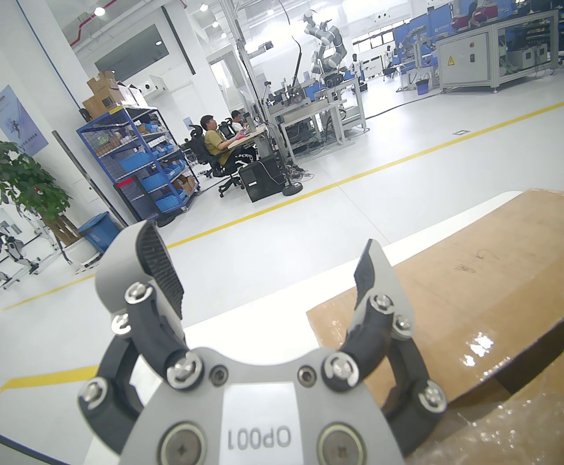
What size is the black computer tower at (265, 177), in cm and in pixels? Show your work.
Real size: about 48.7 cm
Edge pixels: (244, 187), (280, 171)
Size in the image = sqrt((280 - 244)^2 + (187 - 171)^2) = 39 px
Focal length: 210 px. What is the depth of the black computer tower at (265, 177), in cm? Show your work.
Depth = focal length * real size / size in the image = 210 * 48.7 / 39 = 262.2 cm
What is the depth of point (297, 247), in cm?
166.7
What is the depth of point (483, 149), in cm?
172.4
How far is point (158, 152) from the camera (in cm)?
338.1
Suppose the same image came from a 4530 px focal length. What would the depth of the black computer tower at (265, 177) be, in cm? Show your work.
Depth = focal length * real size / size in the image = 4530 * 48.7 / 39 = 5656.7 cm
